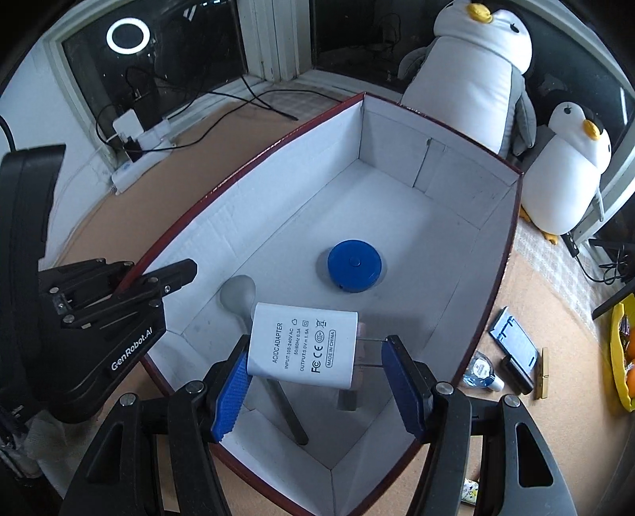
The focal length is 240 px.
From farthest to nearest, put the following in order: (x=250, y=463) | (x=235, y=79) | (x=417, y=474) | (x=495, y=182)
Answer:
(x=235, y=79) > (x=495, y=182) > (x=417, y=474) > (x=250, y=463)

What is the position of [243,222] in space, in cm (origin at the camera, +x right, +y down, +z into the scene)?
(-6.3, -4.5, 19.5)

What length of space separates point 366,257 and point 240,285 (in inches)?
4.71

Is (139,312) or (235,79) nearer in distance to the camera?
(139,312)

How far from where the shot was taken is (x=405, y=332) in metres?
0.205

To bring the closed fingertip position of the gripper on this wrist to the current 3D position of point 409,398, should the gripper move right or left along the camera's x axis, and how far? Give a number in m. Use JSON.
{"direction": "right", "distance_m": 0.031}

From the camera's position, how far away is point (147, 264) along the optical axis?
0.427 ft

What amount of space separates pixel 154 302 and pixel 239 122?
0.386 m

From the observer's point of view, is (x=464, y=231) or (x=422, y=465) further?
(x=464, y=231)

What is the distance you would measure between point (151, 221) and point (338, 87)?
44.8 cm

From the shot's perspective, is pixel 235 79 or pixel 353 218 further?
pixel 235 79

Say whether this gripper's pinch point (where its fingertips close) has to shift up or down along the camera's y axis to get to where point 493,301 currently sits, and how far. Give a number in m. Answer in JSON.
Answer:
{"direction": "up", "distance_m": 0.022}

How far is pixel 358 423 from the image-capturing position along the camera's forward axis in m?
0.173

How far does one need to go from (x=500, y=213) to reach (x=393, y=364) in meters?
0.189

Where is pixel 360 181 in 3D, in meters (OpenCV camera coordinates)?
(0.051, -0.114, 0.281)

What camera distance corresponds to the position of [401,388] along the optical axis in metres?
0.083

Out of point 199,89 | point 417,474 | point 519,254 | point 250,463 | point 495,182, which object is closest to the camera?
point 250,463

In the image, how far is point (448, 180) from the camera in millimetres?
233

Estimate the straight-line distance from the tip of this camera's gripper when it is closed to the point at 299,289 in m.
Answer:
0.100

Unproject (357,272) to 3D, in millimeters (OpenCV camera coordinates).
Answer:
(34, -2, 215)

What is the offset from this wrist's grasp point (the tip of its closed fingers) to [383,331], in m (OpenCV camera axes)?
(0.056, 0.012, 0.077)

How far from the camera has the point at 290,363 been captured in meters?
0.099

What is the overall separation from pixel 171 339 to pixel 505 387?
318mm

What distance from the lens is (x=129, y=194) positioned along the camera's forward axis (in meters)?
0.300

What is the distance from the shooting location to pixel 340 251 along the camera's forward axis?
0.733ft

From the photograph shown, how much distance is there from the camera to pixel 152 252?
131mm

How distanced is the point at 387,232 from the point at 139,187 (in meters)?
0.385
